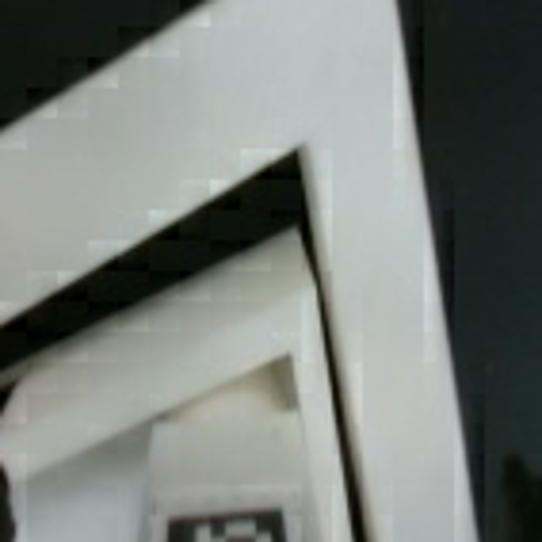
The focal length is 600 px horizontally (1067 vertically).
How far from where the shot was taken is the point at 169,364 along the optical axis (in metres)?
0.121

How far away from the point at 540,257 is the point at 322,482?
0.230 feet

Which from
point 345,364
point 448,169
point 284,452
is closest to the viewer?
point 284,452

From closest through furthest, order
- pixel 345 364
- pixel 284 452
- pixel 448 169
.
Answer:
1. pixel 284 452
2. pixel 345 364
3. pixel 448 169

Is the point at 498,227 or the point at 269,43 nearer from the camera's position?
the point at 269,43

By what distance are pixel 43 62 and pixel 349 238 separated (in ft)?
0.254

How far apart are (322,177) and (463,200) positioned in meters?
0.049

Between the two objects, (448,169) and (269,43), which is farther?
(448,169)

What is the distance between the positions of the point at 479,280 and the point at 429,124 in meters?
0.026

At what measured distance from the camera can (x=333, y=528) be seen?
0.129 metres

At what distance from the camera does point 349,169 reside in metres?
0.123

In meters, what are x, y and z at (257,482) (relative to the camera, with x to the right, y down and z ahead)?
(-0.002, 0.020, 0.103)

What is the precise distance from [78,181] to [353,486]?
7.0 centimetres

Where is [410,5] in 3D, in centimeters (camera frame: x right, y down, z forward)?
(3.3, -3.6, 14.7)

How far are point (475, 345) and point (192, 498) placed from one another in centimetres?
8.8

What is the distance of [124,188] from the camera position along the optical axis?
0.120m

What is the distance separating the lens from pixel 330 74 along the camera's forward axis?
0.119m

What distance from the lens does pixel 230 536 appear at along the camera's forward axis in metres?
0.095

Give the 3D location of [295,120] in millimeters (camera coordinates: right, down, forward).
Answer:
(5, -17, 120)

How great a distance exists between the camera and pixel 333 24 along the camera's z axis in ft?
0.387

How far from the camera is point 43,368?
0.437 ft

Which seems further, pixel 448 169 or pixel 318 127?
pixel 448 169

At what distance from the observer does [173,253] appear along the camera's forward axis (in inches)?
5.76
